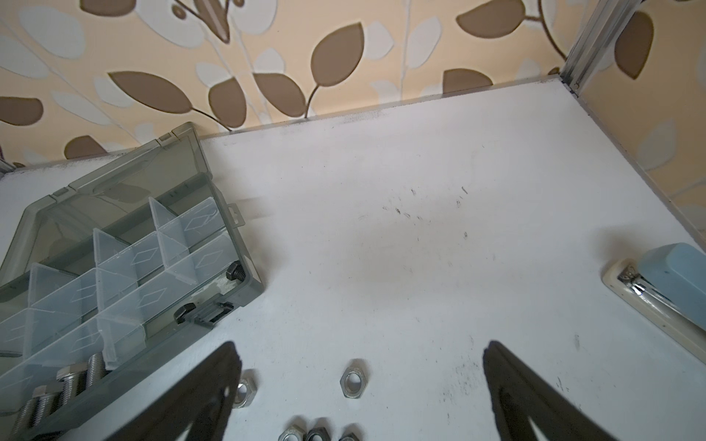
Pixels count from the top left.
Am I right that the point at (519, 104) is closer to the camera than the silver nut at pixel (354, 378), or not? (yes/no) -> no
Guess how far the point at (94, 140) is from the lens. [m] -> approximately 0.51 meters
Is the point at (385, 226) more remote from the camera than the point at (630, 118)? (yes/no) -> no
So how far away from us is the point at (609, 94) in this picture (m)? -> approximately 0.43 meters
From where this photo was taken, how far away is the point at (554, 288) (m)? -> approximately 0.28 meters
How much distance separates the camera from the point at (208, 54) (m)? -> approximately 0.41 meters
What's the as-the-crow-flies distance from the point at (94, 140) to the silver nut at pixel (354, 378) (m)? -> approximately 0.67 meters
